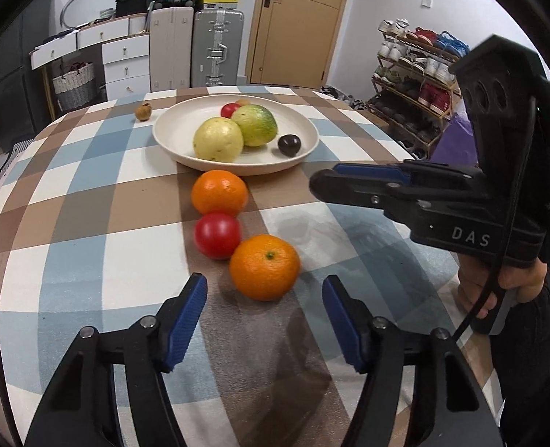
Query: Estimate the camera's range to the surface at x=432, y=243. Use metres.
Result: 0.088 metres
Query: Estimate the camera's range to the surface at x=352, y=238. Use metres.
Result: 0.189 metres
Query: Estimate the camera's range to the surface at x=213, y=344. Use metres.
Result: 0.115 metres
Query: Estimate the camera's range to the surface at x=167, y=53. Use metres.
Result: 1.056 metres
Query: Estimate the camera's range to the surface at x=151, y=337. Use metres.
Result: 0.065 metres
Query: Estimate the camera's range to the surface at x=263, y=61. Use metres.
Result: 1.764 metres
